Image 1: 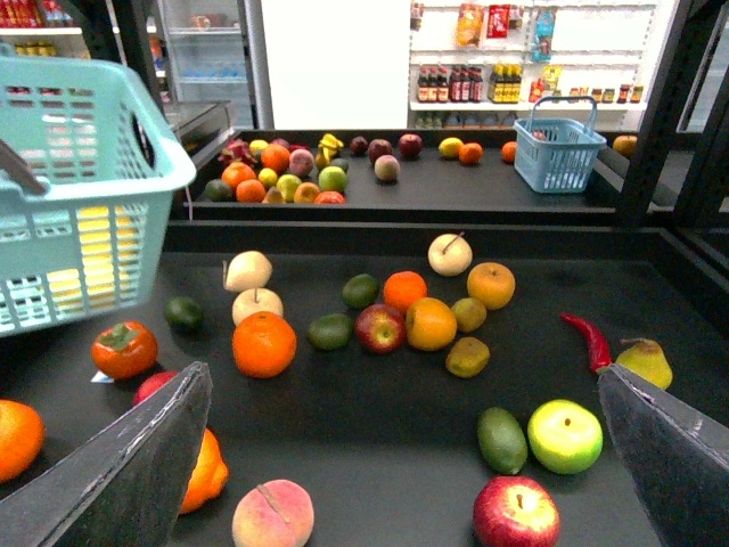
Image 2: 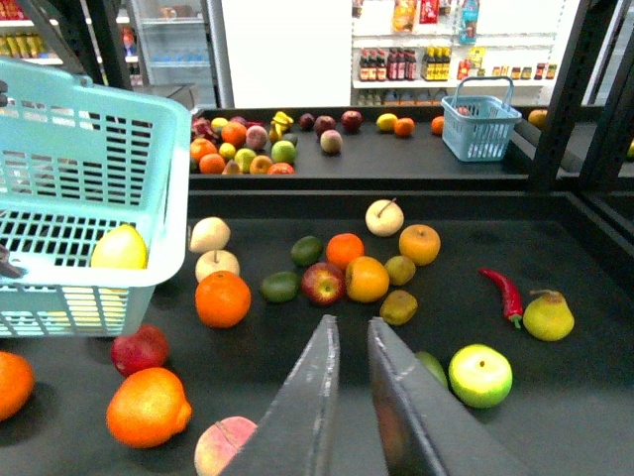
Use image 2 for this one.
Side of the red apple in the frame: left.
